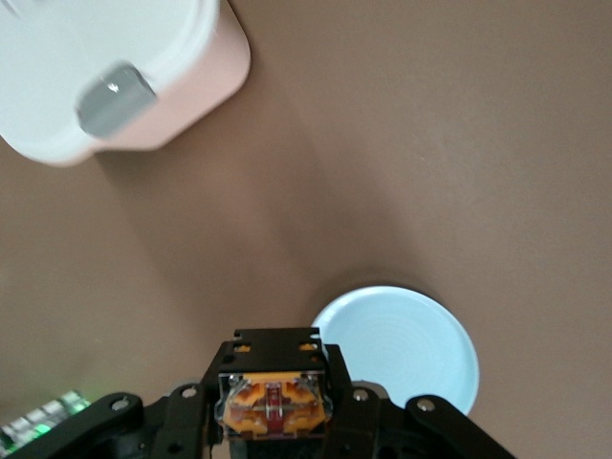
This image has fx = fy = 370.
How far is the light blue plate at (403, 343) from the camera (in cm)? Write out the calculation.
True size ≈ 17.4 cm
Opposite edges: (330, 304), (477, 388)
Size in pixels = √((477 - 330)² + (388 - 304)²) = 169 px
Depth = focal length · true size / size in pixels = 370 · 17.4 / 169 = 38.1 cm
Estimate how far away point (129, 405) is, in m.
0.109
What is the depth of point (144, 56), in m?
0.273
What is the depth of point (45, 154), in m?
0.309
